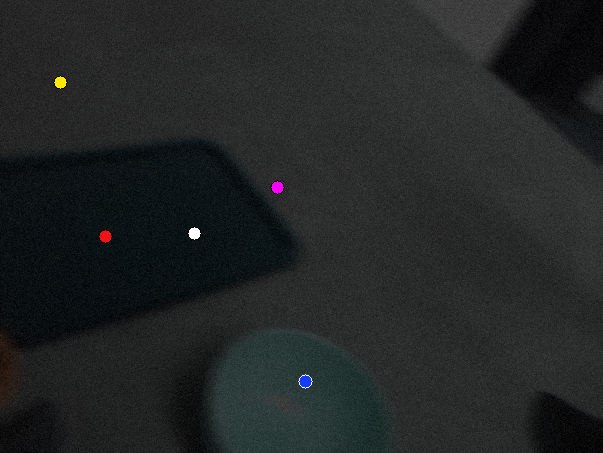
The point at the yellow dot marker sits 59 cm from the camera.
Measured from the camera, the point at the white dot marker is 53 cm away.
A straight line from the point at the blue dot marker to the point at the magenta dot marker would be 24 cm long.
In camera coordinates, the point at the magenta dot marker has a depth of 62 cm.
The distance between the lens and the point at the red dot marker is 48 cm.
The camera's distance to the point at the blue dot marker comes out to 43 cm.
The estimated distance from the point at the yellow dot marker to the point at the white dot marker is 20 cm.
